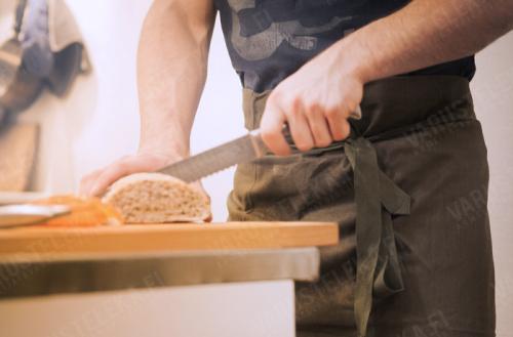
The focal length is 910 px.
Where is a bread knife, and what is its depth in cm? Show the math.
Position in the image: (225, 156)
Edges: (161, 172), (360, 111)
Apparent size = sqrt((360 - 161)^2 + (172 - 111)^2) = 208 px
Physical size ≈ 26.0 cm
Depth = focal length * physical size / apparent size = 910 * 26.0 / 208 = 113.8 cm
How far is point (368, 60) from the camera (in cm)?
106.9
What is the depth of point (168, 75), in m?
1.339
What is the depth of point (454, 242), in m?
1.131
